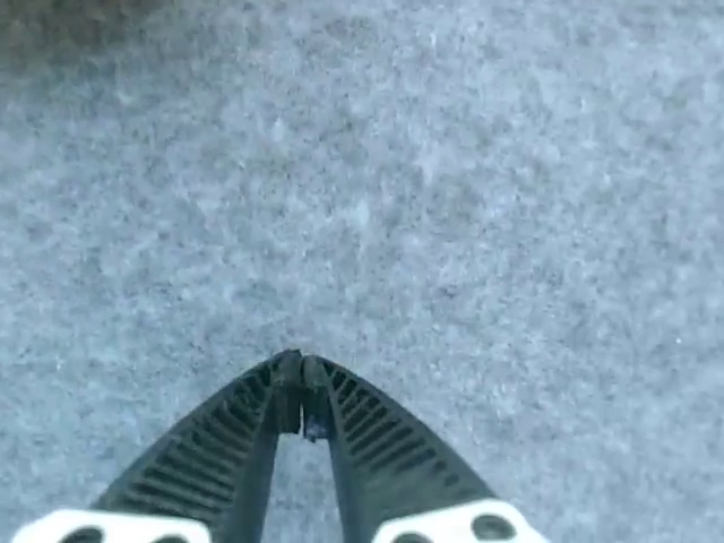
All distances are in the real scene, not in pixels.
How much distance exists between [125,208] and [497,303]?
107 mm

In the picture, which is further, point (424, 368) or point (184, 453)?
point (424, 368)

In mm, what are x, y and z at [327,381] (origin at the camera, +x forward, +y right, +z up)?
(112, -10, -24)

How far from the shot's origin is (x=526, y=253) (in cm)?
14.4

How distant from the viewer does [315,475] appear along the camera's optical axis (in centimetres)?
12.8

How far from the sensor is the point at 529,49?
153 mm

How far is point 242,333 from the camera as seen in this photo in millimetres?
146

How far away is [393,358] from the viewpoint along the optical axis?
0.465ft

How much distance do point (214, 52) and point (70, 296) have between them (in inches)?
3.33

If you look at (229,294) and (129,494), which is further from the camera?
(229,294)

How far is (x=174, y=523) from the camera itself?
0.073 meters

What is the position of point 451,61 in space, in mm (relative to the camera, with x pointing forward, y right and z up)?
(154, 24, 63)

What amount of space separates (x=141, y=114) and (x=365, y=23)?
74mm

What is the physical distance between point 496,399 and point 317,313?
2.15 inches

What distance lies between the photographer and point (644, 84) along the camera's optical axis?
0.149 metres

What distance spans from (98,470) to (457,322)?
0.102 m

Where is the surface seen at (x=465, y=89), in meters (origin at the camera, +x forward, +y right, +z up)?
(0.153, 0.028, 0.054)

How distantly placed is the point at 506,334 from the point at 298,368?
59 millimetres

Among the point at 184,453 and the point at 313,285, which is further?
the point at 313,285

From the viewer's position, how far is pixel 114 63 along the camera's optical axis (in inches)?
6.35

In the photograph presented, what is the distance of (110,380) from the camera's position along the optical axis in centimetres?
13.8
